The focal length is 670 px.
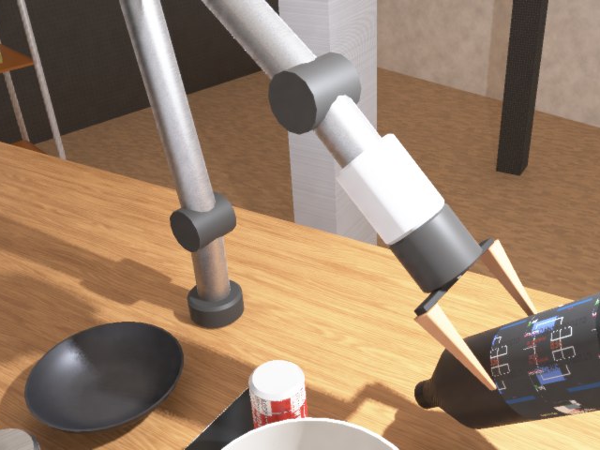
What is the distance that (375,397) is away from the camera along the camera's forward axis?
78.5 cm

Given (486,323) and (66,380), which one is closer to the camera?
(66,380)

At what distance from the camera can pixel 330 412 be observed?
2.522 feet

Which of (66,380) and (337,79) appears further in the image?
(66,380)

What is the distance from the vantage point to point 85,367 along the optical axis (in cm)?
84.5

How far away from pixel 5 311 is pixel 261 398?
52.5cm

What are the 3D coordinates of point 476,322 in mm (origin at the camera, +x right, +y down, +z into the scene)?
(234, 128, 888)

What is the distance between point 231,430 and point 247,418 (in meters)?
0.02

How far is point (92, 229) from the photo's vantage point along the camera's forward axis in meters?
1.16

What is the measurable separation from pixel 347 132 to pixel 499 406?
0.27m

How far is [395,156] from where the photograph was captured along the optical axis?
1.896ft

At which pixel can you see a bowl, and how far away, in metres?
[104,378], 0.835 metres

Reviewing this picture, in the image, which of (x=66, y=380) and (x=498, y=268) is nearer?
(x=498, y=268)

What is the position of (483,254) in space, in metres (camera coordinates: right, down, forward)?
(0.172, 0.028, 0.630)

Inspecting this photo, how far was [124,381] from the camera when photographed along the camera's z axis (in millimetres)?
829

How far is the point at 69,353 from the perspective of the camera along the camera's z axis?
33.23 inches

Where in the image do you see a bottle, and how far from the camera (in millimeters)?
[581, 357], 500 millimeters

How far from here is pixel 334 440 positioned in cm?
61.8

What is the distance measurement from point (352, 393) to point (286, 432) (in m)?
0.19
